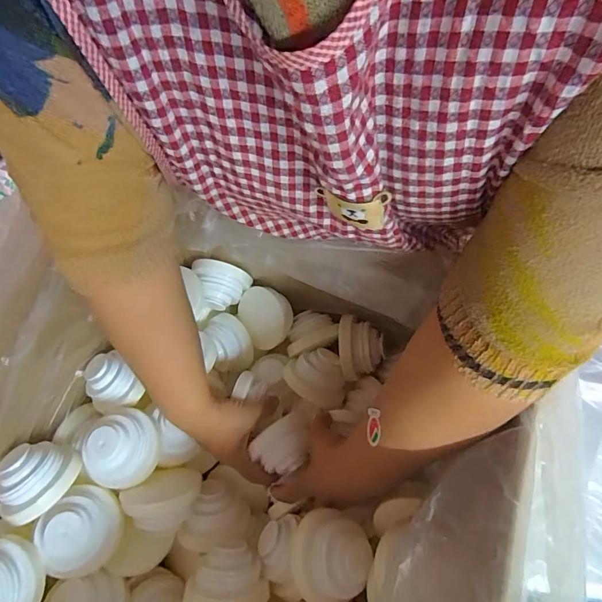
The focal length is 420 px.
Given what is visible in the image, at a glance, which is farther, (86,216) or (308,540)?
(308,540)

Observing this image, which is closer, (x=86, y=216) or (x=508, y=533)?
(x=508, y=533)

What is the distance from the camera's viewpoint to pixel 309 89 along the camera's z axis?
172 millimetres

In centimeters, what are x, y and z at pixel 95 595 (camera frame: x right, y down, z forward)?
(-21.0, 30.1, 42.9)

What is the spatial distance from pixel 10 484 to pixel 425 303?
0.45 m

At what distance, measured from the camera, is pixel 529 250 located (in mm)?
217

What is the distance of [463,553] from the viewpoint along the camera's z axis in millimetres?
267

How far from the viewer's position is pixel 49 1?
0.598 feet

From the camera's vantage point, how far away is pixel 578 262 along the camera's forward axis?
206 millimetres

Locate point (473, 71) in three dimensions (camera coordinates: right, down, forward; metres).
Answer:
(0.073, -0.097, 0.178)

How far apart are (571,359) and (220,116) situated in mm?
243

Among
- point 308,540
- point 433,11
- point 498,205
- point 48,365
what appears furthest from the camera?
point 48,365

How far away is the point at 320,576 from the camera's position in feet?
1.30

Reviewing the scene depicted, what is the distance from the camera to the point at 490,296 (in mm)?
246

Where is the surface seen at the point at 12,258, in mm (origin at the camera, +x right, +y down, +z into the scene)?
(-291, -43, 423)

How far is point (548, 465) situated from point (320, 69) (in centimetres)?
26.9

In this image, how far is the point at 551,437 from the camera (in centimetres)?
28.4

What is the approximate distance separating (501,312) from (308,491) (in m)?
0.32

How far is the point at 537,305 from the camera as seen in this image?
228mm

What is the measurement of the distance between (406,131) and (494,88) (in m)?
0.05

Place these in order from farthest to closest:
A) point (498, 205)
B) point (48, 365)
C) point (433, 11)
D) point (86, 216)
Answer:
point (48, 365) > point (86, 216) > point (498, 205) > point (433, 11)

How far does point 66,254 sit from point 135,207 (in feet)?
0.23

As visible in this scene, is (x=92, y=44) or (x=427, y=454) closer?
(x=92, y=44)
